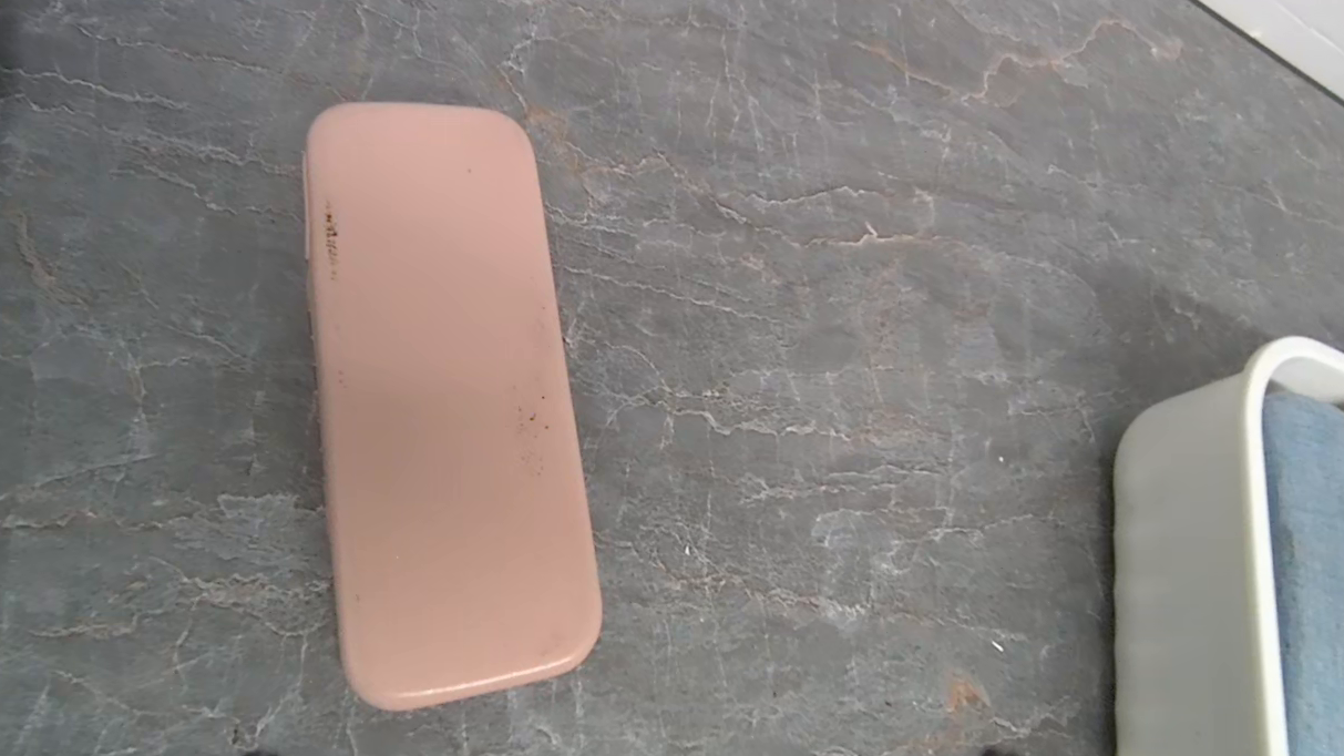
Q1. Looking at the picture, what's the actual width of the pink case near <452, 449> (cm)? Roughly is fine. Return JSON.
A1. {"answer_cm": 7}

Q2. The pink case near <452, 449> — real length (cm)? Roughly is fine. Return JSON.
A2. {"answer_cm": 16}

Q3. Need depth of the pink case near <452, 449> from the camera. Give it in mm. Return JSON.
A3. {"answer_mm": 206}

